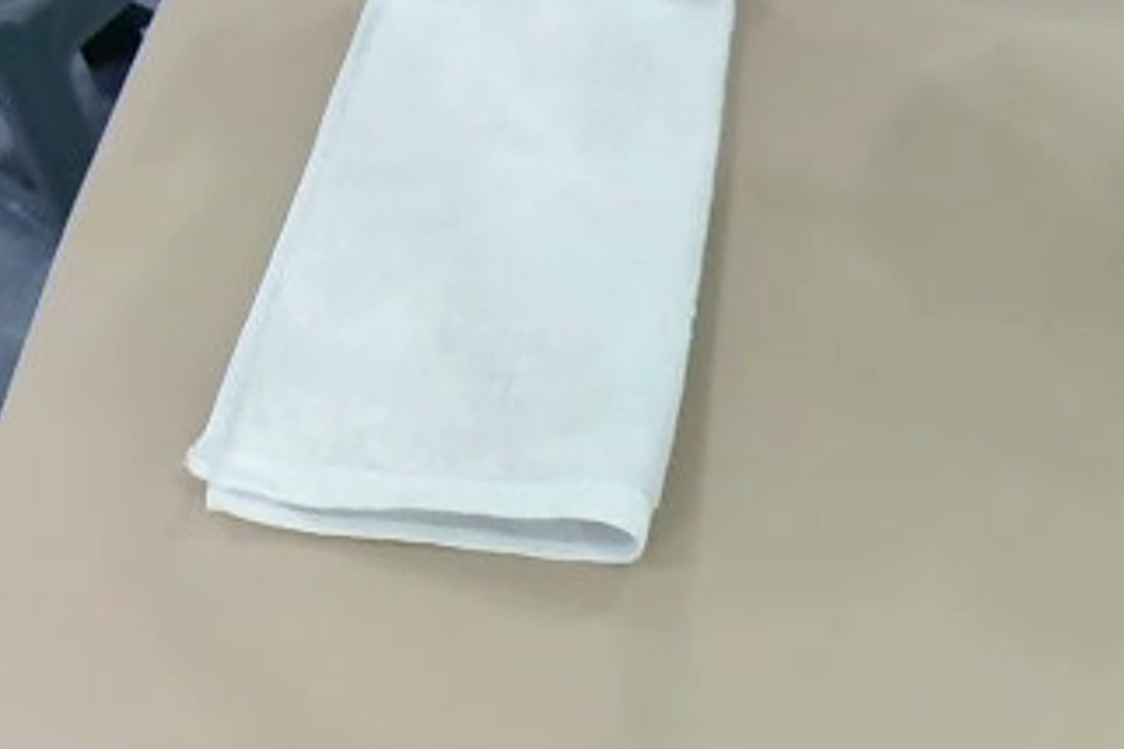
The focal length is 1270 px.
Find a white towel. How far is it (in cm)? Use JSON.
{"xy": [460, 362], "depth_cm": 49.0}
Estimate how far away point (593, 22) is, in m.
0.575
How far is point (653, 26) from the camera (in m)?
0.574
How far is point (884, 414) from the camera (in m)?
0.488
